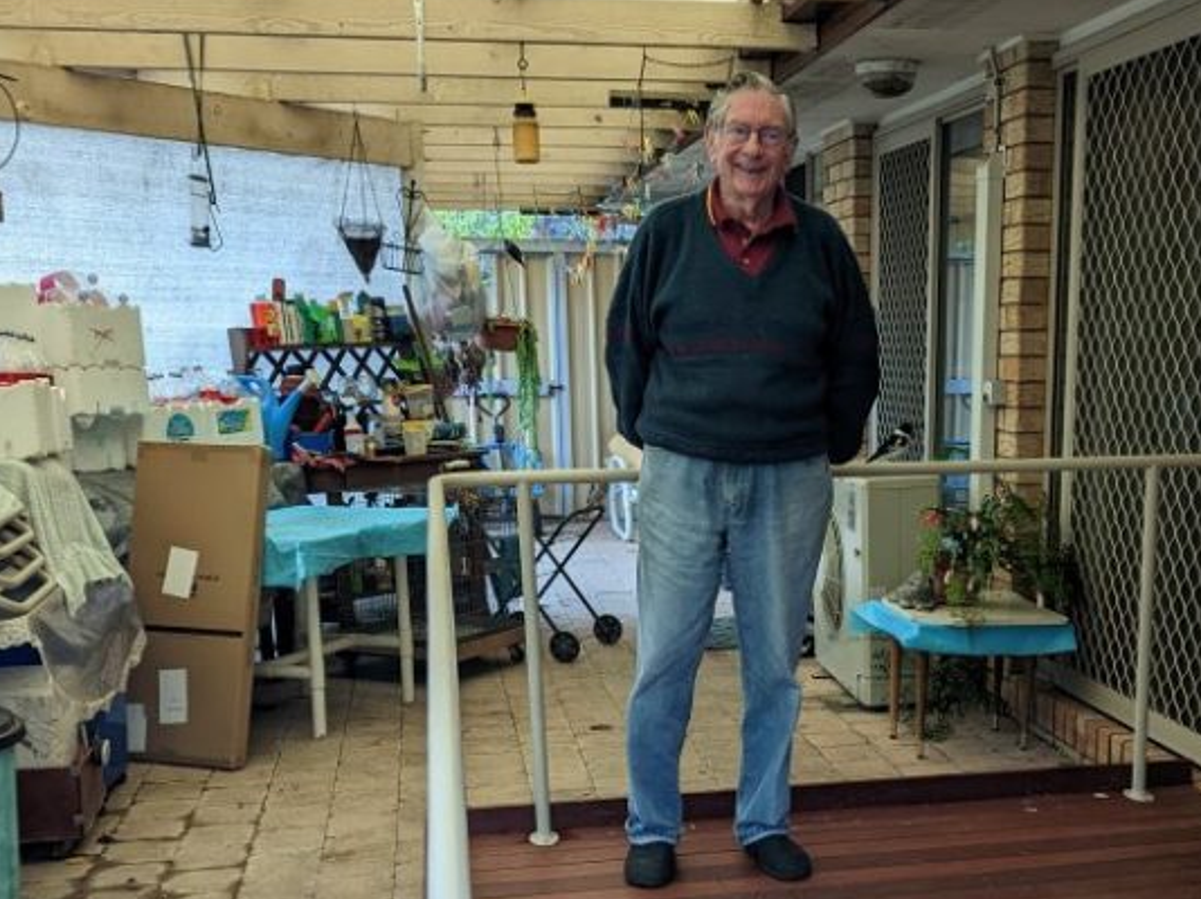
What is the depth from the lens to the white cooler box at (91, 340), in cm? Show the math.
Edge pixels: (37, 336), (144, 338)
Actual size across the line of sight ≈ 35.9 cm
Size in the image = √((144 - 37)² + (338 - 336)²) = 107 px
Focal length ≈ 1480 px
Distance = focal length × actual size / size in the image = 1480 × 35.9 / 107 = 496.6 cm
